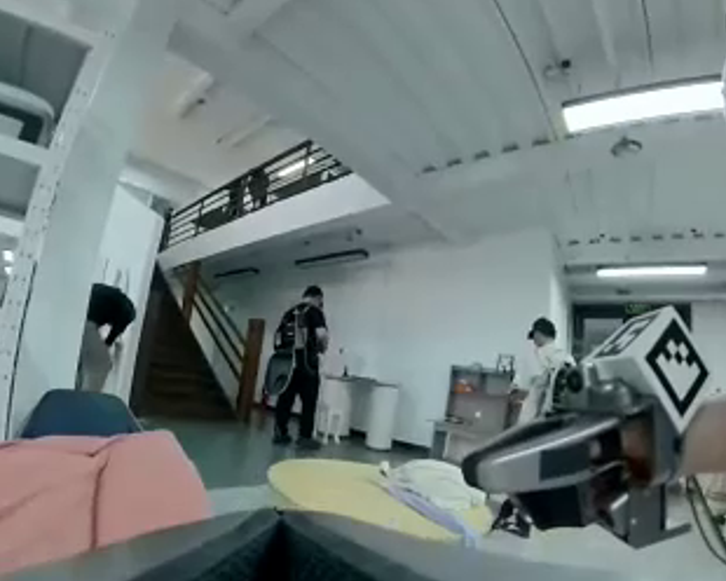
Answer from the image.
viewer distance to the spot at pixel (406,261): 4.69 m
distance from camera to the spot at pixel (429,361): 4.10 m
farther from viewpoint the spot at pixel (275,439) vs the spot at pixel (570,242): the spot at pixel (570,242)
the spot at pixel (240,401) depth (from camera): 3.85 m
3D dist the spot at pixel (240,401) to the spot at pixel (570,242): 4.45 m
